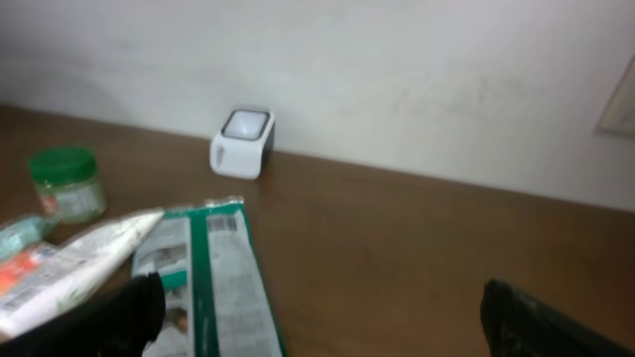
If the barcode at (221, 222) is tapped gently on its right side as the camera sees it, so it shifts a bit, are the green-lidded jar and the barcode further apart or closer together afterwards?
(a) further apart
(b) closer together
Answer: (b) closer together
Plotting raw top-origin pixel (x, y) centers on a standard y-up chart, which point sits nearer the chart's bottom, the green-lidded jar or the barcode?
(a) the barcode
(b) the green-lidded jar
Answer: (b) the green-lidded jar
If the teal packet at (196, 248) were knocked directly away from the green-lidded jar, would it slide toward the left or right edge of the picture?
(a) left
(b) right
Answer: (b) right
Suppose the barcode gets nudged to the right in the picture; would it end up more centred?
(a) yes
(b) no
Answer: (a) yes
